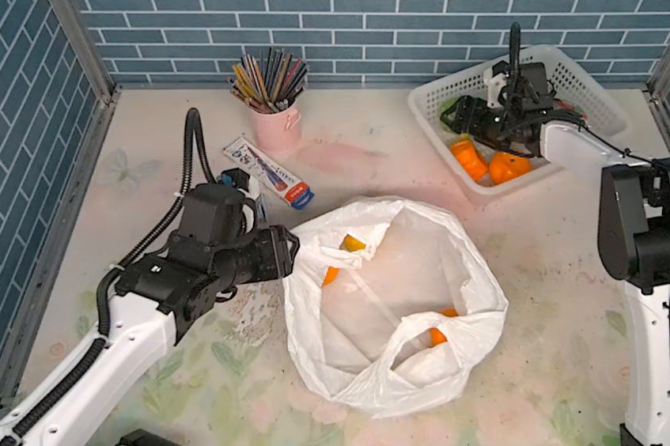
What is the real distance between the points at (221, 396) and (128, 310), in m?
0.368
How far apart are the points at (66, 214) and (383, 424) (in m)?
0.689
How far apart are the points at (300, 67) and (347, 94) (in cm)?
20.1
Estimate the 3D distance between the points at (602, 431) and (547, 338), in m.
0.141
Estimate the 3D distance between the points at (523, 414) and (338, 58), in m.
0.733
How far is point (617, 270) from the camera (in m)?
0.637
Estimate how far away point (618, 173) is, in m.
0.637
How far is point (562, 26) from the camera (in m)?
1.148
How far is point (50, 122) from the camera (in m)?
1.064
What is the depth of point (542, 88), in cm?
89.1
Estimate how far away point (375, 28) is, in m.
1.151
